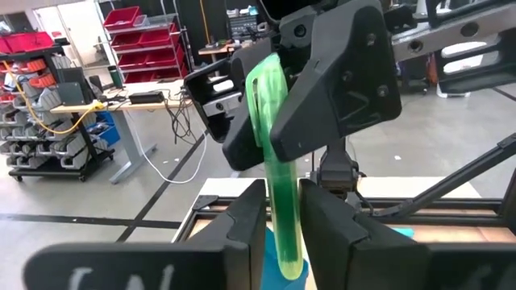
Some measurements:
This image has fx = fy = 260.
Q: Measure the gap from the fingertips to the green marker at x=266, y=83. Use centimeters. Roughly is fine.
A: 5 centimeters away.
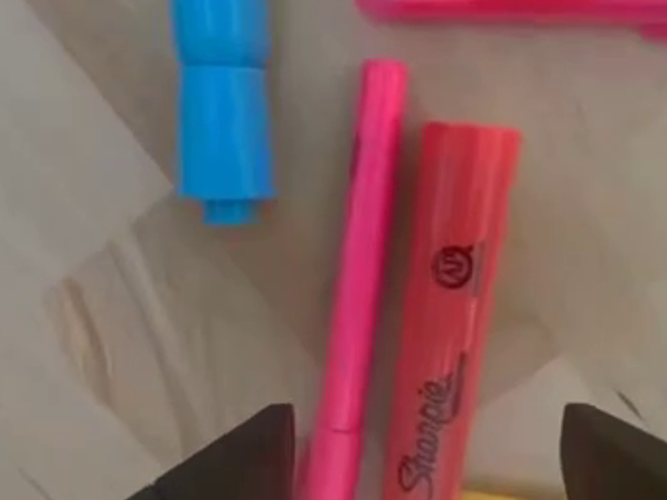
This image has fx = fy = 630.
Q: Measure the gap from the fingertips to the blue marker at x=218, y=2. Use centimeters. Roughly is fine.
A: 8 centimeters away.
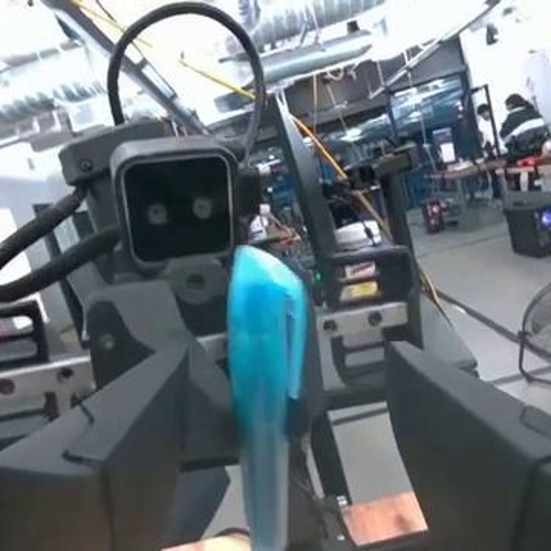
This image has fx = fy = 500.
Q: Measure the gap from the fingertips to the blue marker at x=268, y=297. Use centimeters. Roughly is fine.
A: 2 centimeters away.
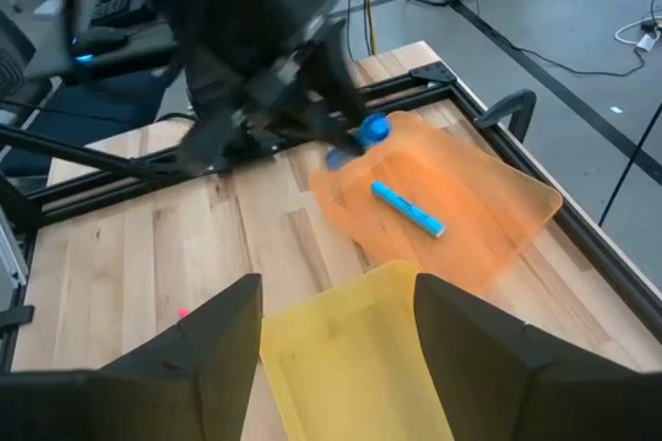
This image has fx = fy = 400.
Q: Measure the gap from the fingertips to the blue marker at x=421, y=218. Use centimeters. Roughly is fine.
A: 43 centimeters away.
